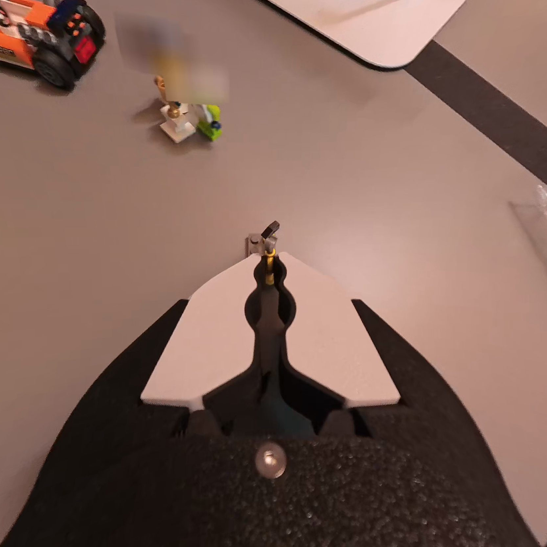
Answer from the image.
### How far into the scene is the surface at (322, 257), counting from the camera?
16.1 centimeters

### Tell me the distance from the viewpoint to the surface at (373, 22).
21.9 centimeters

### How far are the surface at (423, 252) and the surface at (242, 459) from each other?
16.2 centimeters

### What's the 3D distance the surface at (188, 286) to the surface at (81, 307)?
5.6 centimeters

